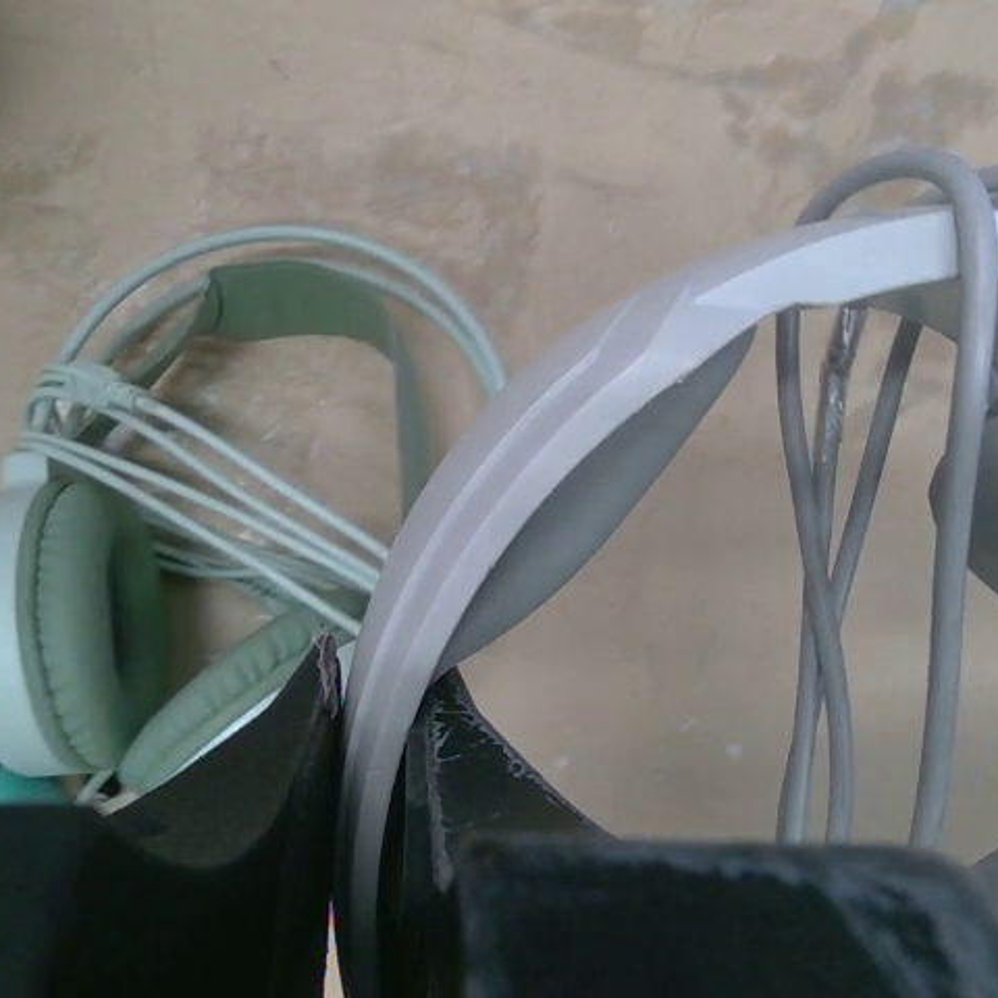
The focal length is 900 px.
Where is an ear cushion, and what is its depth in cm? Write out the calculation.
Position in the image: (92, 587)
Edge pixels: (84, 482), (104, 768)
Span in pixels = sqrt((104 - 84)^2 + (768 - 482)^2) = 287 px
Actual span ≈ 9.2 cm
Depth = focal length * actual span / span in pixels = 900 * 9.2 / 287 = 28.9 cm
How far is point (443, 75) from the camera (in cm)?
38.1
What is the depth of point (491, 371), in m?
0.350
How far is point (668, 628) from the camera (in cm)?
36.8
